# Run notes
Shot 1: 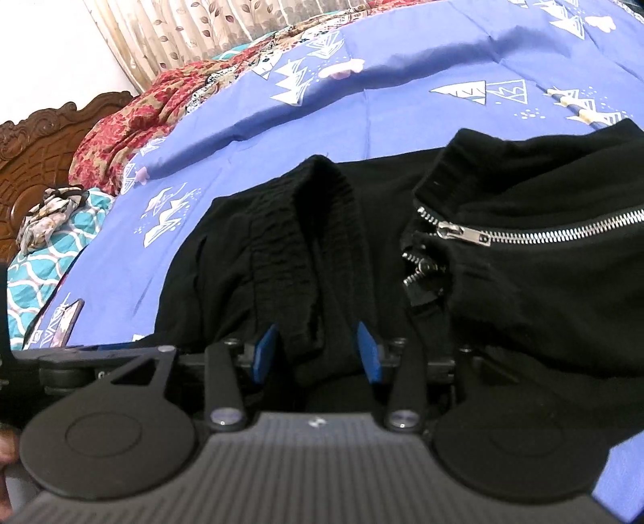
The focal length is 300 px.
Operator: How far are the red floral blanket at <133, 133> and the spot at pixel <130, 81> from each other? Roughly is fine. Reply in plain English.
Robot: Close to 790 mm.
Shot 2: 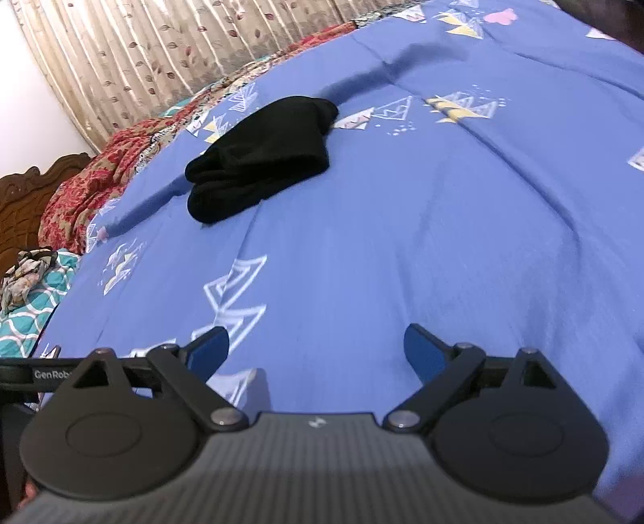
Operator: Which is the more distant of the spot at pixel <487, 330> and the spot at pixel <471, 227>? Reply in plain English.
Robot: My answer is the spot at pixel <471, 227>.
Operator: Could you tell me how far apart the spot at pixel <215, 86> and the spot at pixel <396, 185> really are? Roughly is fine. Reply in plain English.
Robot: The distance is about 1070 mm.
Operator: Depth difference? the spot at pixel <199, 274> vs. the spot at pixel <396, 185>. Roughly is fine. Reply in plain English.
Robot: Estimated 65 mm.
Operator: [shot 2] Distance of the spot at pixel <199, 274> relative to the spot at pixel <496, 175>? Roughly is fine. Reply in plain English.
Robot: It comes to 305 mm.
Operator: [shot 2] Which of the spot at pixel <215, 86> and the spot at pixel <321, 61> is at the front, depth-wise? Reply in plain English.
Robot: Going with the spot at pixel <321, 61>.
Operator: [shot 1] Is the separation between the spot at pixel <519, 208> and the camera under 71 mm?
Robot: nope
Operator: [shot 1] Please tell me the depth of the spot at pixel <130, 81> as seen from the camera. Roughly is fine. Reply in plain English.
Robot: I'd estimate 1201 mm.
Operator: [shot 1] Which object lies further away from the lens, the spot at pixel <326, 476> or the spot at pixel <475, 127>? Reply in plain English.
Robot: I think the spot at pixel <475, 127>.
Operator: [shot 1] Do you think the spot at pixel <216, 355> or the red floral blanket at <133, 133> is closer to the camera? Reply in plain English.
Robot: Should be the spot at pixel <216, 355>.
